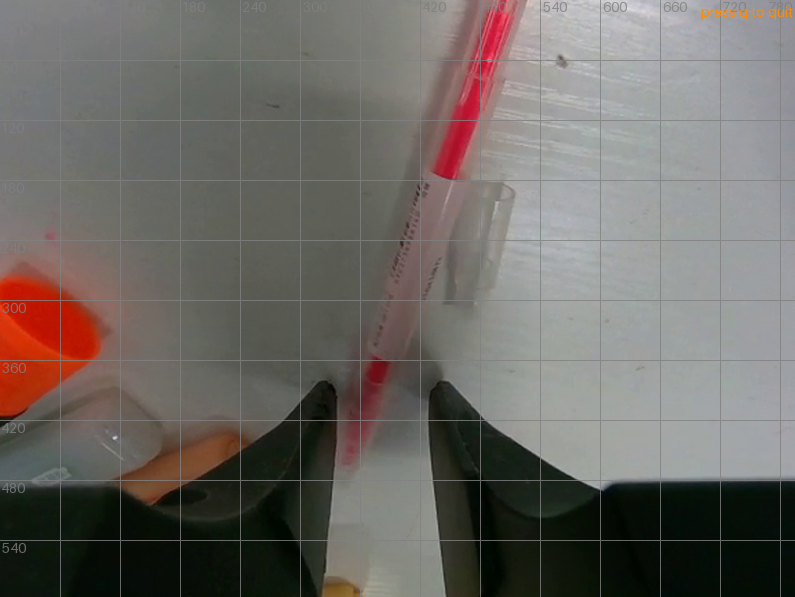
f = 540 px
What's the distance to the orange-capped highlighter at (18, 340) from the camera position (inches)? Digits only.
4.6
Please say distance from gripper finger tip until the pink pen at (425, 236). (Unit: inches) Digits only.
1.9
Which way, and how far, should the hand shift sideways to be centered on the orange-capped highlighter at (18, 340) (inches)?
3.1 to the left
